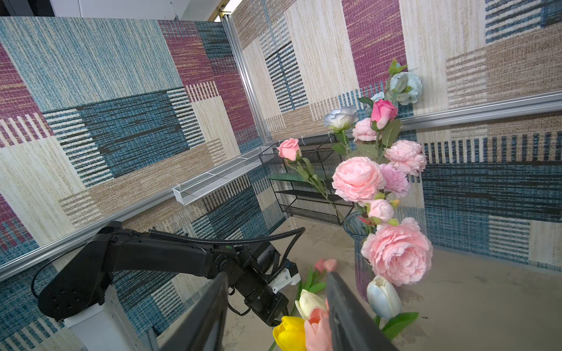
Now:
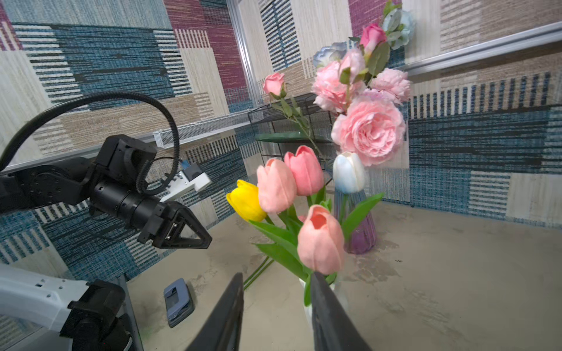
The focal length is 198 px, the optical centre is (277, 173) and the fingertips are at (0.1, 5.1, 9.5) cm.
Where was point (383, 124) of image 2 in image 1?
[414, 253]
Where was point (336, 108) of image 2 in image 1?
[358, 202]
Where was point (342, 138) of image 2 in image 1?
[372, 259]
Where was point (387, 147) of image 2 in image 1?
[418, 272]
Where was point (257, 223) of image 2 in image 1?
out of view
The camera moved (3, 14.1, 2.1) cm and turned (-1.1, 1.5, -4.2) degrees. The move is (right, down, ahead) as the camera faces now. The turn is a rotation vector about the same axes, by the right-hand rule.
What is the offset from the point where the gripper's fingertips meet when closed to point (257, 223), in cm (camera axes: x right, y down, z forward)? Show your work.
Match in image 1: out of view, so can't triangulate
Estimated depth ≈ 19.8 cm
Right of the camera ≈ -2.1 cm
Down from the camera ≈ 4.6 cm
Offset = (right, down, depth) - fingertips = (-2.1, 4.6, 19.8) - (0.1, 5.1, 9.5) = (-2.2, -0.5, 10.3) cm
Between the fingers? no
